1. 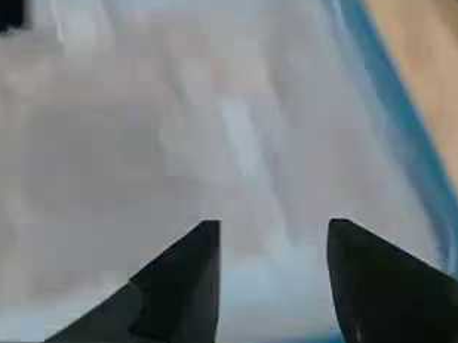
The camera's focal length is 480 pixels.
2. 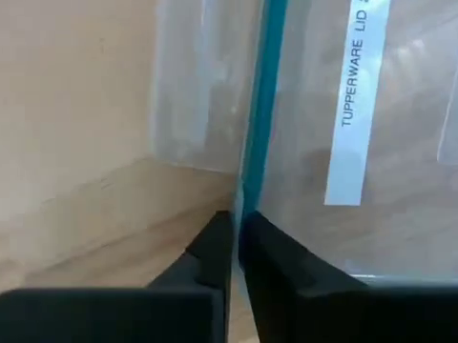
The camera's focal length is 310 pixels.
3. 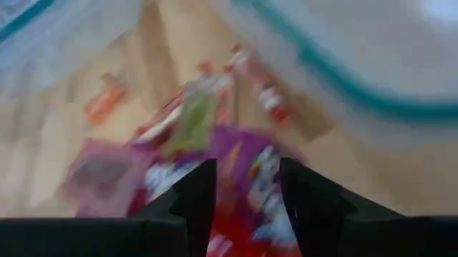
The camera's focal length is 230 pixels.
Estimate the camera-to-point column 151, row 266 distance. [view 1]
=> 8.0 cm
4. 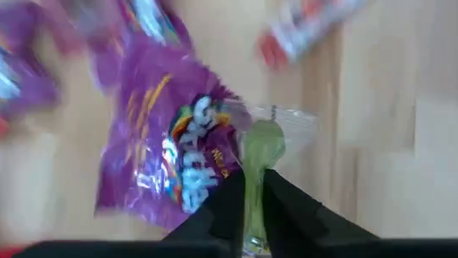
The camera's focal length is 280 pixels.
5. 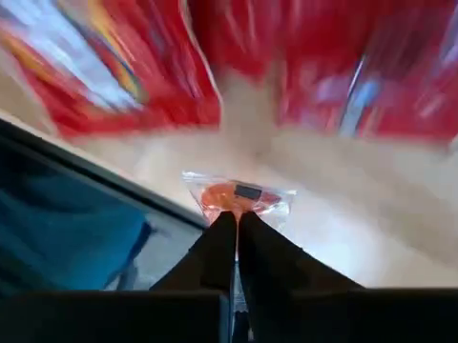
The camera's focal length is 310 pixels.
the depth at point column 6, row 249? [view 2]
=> 9.7 cm
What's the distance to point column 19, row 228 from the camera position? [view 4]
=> 16.9 cm
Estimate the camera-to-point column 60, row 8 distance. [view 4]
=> 18.0 cm
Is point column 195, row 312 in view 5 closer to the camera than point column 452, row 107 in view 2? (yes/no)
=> yes
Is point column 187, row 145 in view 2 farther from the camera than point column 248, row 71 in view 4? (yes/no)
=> no
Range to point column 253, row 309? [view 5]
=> 8.3 cm
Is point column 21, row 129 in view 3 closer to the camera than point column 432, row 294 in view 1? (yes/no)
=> no
